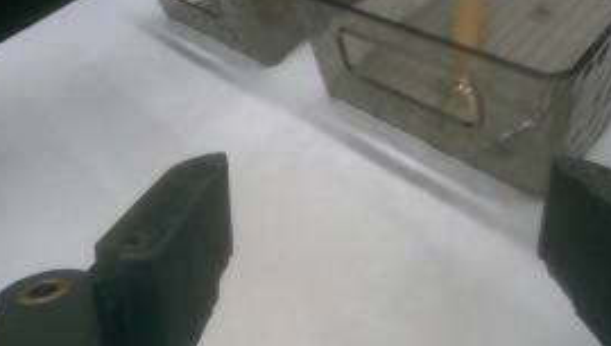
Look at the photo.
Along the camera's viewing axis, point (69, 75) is 40.6 centimetres out.
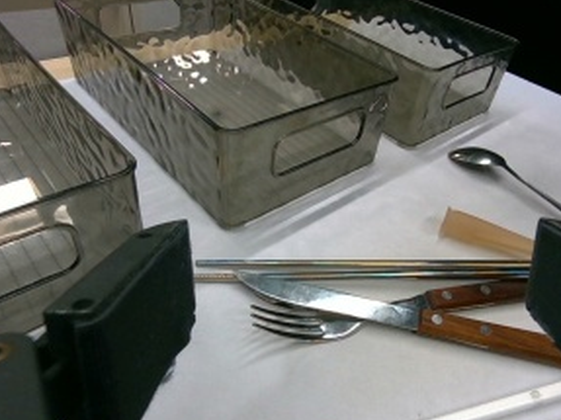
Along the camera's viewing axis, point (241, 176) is 25.9 centimetres out.
